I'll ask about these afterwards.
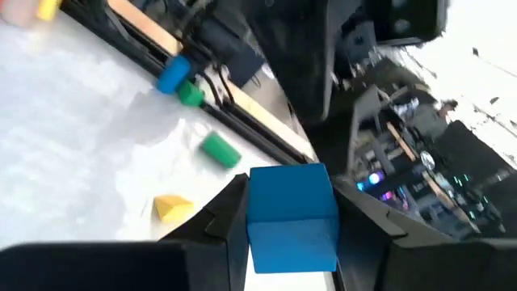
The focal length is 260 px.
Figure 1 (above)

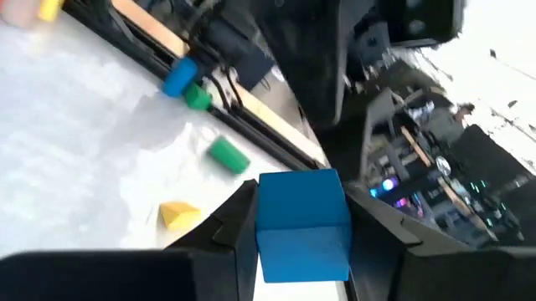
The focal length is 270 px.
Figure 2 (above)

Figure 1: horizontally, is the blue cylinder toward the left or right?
left
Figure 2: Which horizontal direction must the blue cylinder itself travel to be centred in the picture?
right
